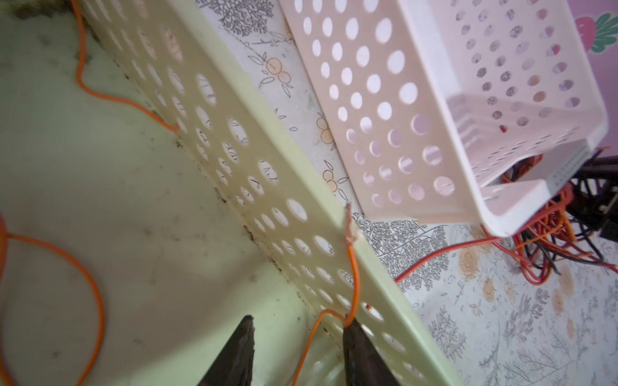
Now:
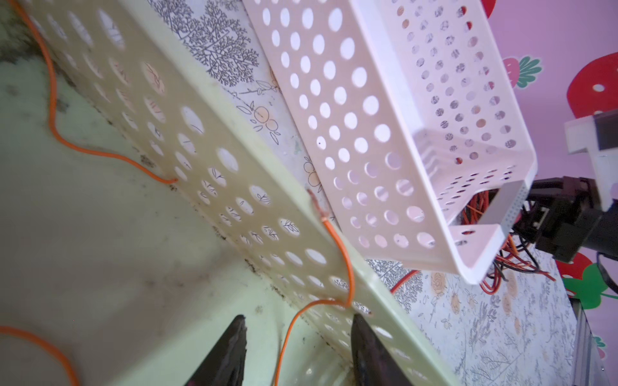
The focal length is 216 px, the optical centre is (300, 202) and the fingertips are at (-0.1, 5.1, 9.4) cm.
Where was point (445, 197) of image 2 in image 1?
[481, 166]
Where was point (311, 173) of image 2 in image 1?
[324, 130]
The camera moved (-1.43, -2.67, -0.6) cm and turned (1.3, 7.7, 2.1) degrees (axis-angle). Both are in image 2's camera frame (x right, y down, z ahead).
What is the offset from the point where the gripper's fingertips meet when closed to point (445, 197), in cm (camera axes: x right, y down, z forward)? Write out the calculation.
In image 1: (481, 166)
Lens distortion: small
Corrected for the turn = (481, 166) rotated by (-1.3, -7.7, -2.1) degrees = (435, 169)
Parallax in y = 169 - 197 = -28 px
Pixels from centre = 169 - 202 = -33 px
Depth = (focal length * move down - pixels from centre * move ahead) / parallax = (216 * (-2.67) - (-33) * (-0.6)) / (-28) = (-576.72 - 19.8) / (-28) = -596.52 / (-28) = 21.3 cm
Right of the camera = (x - centre x) * depth / focal length = (445 - 300) * 21.3 / 216 = 14.3 cm
Down from the camera = (y - centre y) * depth / focal length = (197 - 202) * 21.3 / 216 = -0.5 cm
From the fingertips = (right, down, depth) - fingertips = (14.3, -0.5, 21.3) - (-0.1, 5.1, 9.4) = (14.4, -5.6, 11.9) cm
Between the fingers? no
